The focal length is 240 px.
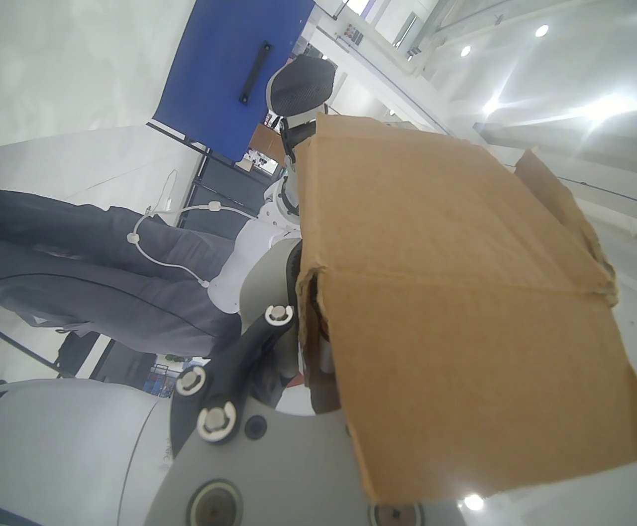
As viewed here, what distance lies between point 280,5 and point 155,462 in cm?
82.8

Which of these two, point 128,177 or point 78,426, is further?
point 128,177

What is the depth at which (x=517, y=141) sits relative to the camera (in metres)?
3.915

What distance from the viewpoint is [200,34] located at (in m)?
0.440

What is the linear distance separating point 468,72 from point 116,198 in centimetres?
647.0

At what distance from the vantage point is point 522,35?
349.4 centimetres

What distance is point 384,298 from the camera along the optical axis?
6.8cm

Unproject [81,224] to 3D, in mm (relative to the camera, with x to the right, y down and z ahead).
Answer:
(-691, -118, 685)

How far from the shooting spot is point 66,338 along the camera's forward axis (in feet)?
3.630

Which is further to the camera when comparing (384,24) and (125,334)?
(384,24)

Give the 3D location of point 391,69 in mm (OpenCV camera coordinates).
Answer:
(1709, -4007, 4736)

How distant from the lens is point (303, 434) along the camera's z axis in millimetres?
57

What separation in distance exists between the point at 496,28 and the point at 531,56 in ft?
3.117

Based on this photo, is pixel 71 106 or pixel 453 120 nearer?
pixel 71 106

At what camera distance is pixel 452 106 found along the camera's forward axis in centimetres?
499.2

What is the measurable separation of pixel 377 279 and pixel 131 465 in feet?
1.248

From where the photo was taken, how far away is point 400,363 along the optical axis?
6.1 cm

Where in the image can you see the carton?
(449,300)
